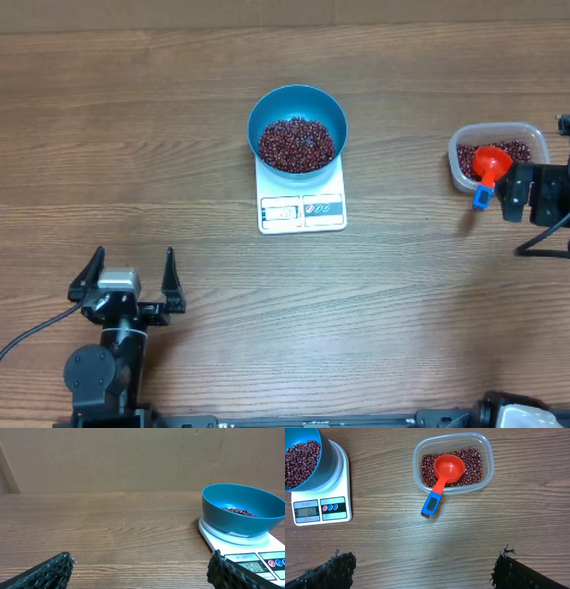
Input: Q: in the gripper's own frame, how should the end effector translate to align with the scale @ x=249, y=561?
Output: 20.5 centimeters to the right, then 14.0 centimeters down
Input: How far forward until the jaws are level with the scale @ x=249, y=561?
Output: Approx. 13.2 centimeters
